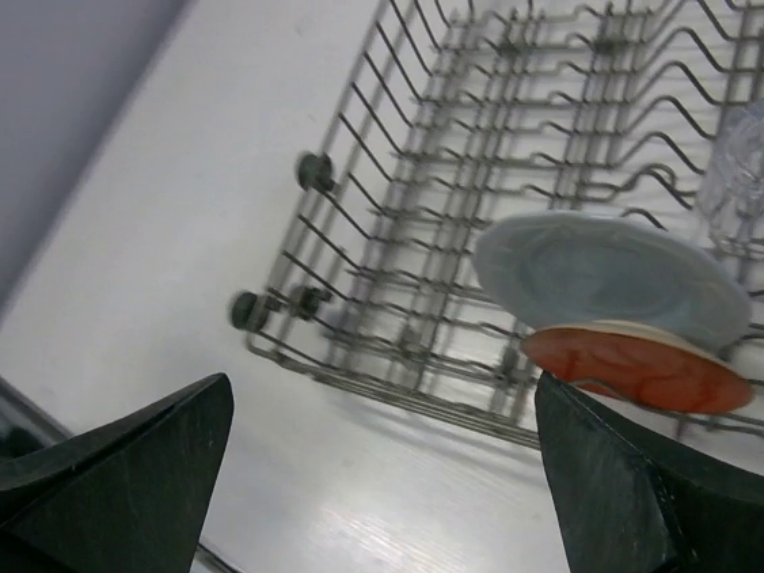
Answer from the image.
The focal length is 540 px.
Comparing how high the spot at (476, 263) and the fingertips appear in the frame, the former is higher.
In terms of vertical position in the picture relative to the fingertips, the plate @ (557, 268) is further up.
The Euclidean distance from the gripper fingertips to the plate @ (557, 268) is 17.2 centimetres.
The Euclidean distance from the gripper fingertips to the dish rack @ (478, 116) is 37.9 centimetres.
